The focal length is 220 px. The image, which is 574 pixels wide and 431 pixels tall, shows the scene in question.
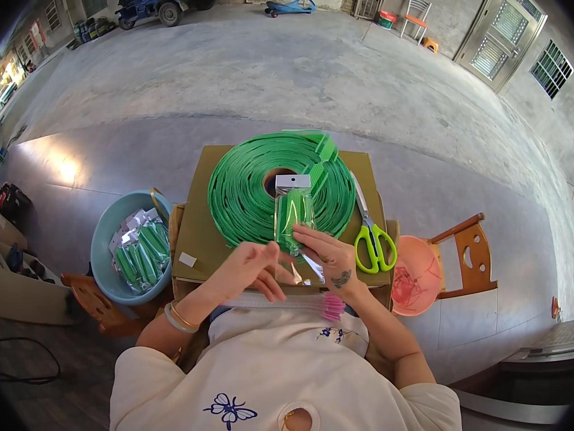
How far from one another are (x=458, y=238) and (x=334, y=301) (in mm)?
529

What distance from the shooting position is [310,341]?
0.291 m

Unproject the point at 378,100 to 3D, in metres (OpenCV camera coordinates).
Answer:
(0.693, -0.879, 1.416)

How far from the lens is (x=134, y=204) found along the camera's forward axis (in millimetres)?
618

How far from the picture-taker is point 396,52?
1868 mm

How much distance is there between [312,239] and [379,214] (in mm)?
242

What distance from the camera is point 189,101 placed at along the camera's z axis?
127.2cm

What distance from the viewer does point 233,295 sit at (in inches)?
10.92

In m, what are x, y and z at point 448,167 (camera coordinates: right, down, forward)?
(1.096, -0.328, 1.176)

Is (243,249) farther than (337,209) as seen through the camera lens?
No

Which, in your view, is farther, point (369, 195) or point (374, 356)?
point (369, 195)

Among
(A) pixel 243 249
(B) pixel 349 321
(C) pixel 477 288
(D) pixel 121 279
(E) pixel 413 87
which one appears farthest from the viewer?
(E) pixel 413 87

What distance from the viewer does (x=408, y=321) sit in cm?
86.0

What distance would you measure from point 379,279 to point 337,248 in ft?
0.590

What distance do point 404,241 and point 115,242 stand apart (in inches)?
37.59

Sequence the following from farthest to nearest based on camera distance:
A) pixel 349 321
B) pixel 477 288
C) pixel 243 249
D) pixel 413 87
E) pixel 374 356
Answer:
pixel 413 87
pixel 477 288
pixel 349 321
pixel 374 356
pixel 243 249

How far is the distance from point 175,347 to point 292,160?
0.430 m

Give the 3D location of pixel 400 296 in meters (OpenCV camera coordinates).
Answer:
(0.370, 0.263, 0.613)

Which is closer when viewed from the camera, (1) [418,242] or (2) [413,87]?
(1) [418,242]

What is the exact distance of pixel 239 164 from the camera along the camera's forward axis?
455mm

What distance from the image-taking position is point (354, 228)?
45.2 cm

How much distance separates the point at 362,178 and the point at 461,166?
1.323m

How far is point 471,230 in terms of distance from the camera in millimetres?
512
